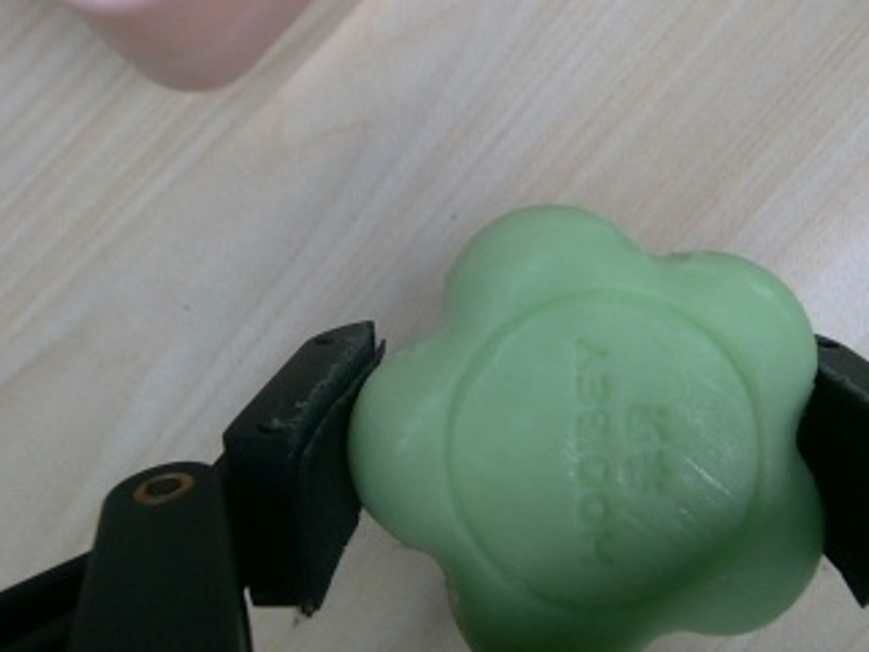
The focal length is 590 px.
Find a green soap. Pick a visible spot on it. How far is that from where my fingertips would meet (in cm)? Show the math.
Where the fingertips would meet: pixel (566, 365), depth ≈ 11.4 cm
Green soap: pixel (577, 460), depth ≈ 7.2 cm
Ahead = object depth − fingertip depth = 7.2 − 11.4 = -4.2 cm
Right of the fingertips ≈ -0.2 cm
Down from the fingertips ≈ 0.9 cm
Straight-line distance = √(ahead² + right² + down²) = √((-4.2)² + (-0.2)² + 0.9²) = 4.3 cm
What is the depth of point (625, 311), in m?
0.072
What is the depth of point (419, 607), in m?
0.145
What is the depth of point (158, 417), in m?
0.147
